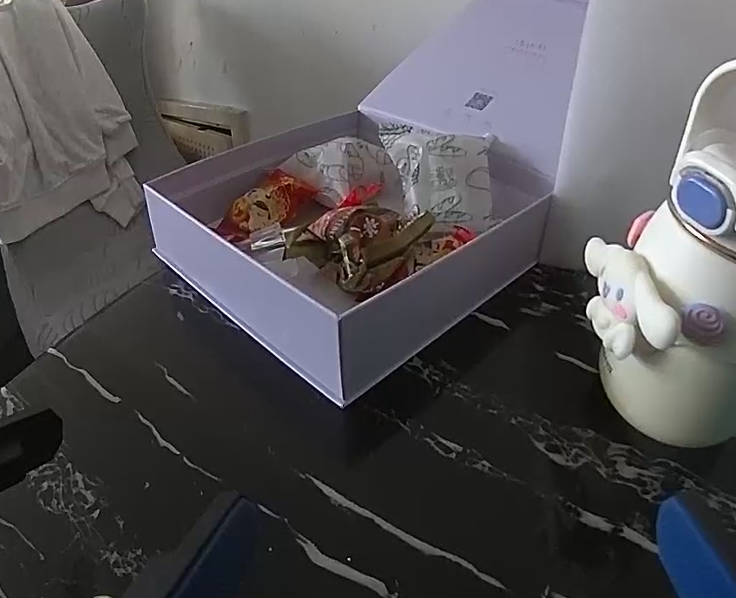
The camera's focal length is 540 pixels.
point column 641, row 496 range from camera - 0.223 metres
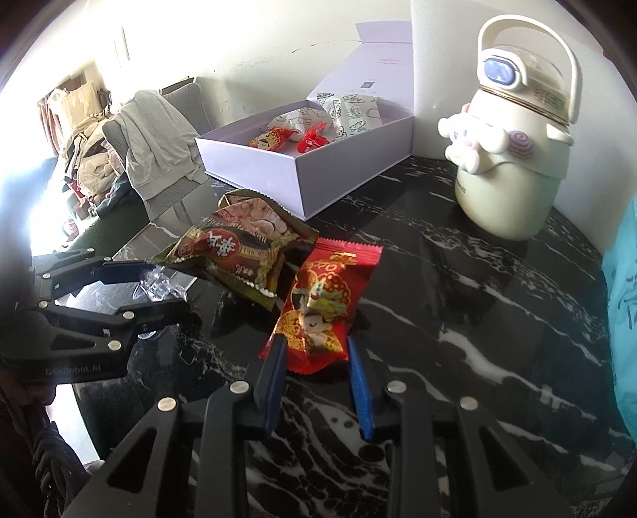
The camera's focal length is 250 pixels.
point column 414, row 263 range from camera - 0.164 metres
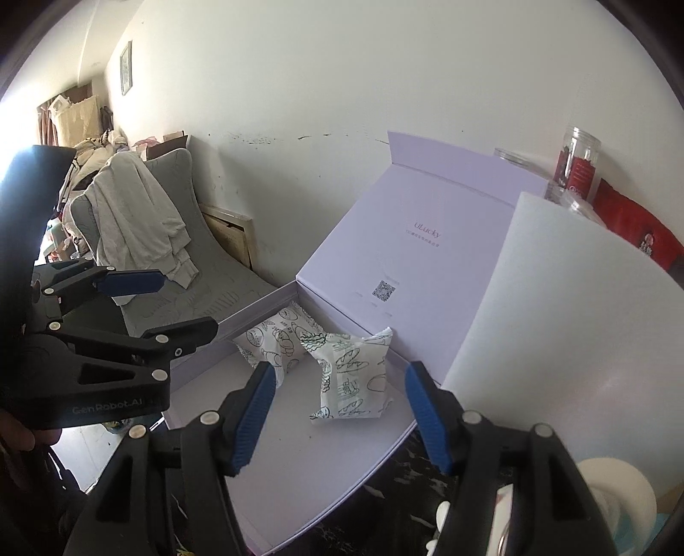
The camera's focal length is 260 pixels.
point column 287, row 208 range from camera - 0.663 metres
